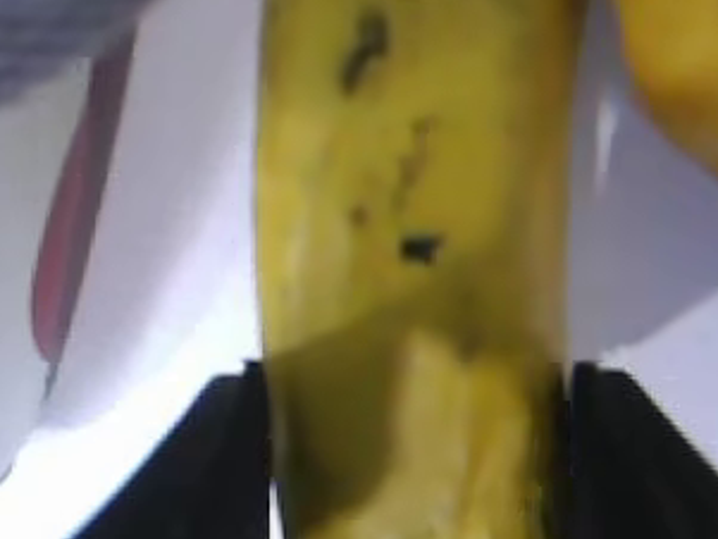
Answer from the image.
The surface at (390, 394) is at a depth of one hundred nine millimetres.
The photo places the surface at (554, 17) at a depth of one hundred one millimetres.
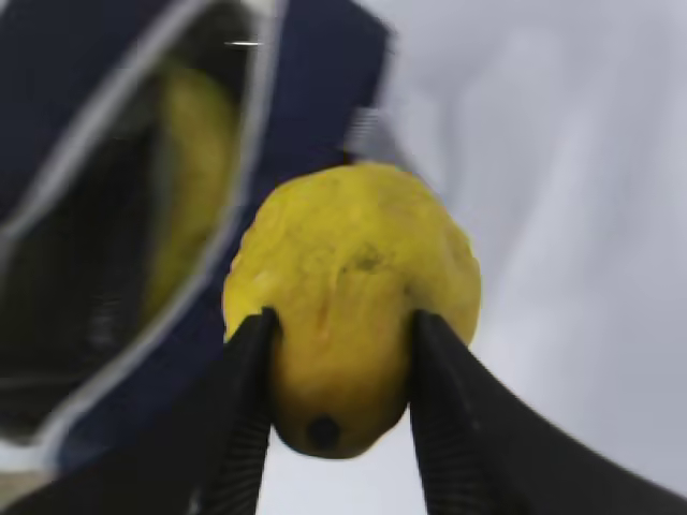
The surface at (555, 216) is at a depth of three hundred fifty-seven millimetres.
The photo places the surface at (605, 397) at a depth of three hundred thirty-seven millimetres.
